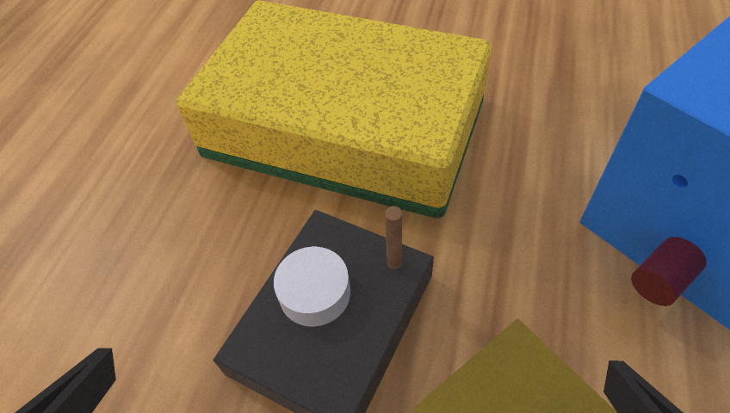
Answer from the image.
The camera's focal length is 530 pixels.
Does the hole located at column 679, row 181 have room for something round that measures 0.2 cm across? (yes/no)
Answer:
Yes.
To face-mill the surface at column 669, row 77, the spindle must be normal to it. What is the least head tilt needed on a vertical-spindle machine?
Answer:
0 deg.
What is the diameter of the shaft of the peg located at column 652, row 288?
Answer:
1.4 cm.
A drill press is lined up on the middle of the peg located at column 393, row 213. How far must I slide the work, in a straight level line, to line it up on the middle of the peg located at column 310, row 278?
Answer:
2.9 cm.
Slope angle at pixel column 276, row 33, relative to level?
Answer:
0 deg.
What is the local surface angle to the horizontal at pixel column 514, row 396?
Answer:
0 deg.
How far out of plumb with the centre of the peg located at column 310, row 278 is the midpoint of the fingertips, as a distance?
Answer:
4.9 cm.
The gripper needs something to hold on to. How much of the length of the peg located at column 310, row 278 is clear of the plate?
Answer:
1.0 cm.
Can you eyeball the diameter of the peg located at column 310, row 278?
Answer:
2.4 cm.
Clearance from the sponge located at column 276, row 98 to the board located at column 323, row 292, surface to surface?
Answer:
1.9 cm.
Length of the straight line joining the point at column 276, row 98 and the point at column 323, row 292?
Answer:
8.2 cm.
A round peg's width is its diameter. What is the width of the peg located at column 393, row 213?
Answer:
0.5 cm.
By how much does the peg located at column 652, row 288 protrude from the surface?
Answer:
1.8 cm.
